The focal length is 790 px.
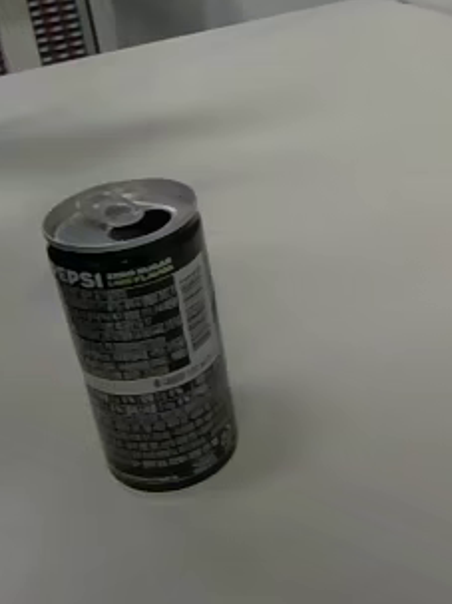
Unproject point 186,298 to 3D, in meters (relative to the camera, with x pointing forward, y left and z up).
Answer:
(0.254, 0.013, 0.002)

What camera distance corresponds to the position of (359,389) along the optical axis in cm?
32.4

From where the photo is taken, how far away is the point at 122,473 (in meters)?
0.290

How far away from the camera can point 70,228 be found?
0.836 ft

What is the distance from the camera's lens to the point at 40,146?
2.141 ft

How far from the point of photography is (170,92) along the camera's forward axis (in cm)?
73.8

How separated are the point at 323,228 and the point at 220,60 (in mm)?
422

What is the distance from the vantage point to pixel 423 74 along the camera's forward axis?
681mm

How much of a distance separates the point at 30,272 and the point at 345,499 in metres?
0.253

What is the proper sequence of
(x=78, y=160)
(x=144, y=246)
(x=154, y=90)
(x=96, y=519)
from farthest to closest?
(x=154, y=90), (x=78, y=160), (x=96, y=519), (x=144, y=246)

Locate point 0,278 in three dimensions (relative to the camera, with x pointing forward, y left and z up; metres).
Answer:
(0.454, 0.130, 0.014)

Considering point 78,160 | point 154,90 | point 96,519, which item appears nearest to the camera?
point 96,519

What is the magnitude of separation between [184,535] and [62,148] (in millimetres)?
437

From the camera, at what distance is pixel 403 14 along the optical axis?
0.882 metres

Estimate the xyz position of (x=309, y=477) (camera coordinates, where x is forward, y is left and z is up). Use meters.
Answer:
(0.287, -0.030, -0.062)

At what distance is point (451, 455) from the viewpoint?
0.286 metres

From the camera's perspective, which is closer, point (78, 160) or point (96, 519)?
point (96, 519)

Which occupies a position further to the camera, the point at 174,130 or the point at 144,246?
the point at 174,130

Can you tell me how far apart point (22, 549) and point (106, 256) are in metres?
0.111

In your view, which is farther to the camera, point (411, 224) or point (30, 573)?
point (411, 224)

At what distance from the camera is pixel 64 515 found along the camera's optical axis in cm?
28.8

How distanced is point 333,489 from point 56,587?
0.098 meters

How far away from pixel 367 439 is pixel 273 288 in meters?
0.122
